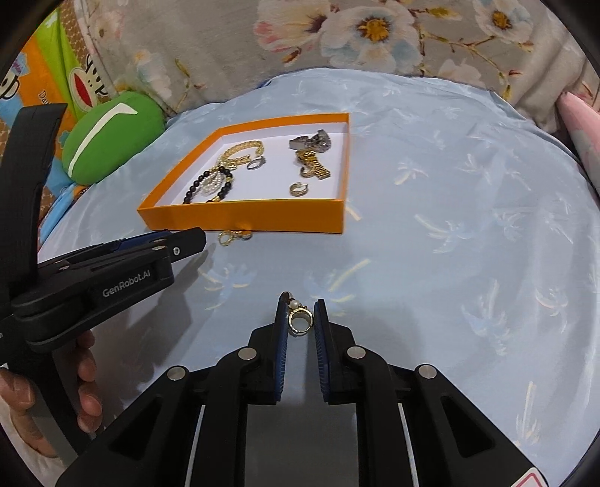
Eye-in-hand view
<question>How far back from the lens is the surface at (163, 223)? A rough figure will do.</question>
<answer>Close to 0.20 m.</answer>
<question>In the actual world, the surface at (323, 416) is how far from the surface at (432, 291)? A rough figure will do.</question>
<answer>~0.10 m</answer>
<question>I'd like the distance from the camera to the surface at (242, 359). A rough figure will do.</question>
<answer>About 0.07 m.</answer>
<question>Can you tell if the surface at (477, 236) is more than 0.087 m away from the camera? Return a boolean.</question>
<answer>True</answer>
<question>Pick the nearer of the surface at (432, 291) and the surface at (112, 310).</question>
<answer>I'd say the surface at (112, 310).</answer>
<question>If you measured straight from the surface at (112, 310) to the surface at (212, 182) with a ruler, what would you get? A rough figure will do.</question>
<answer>Just about 0.20 m.</answer>
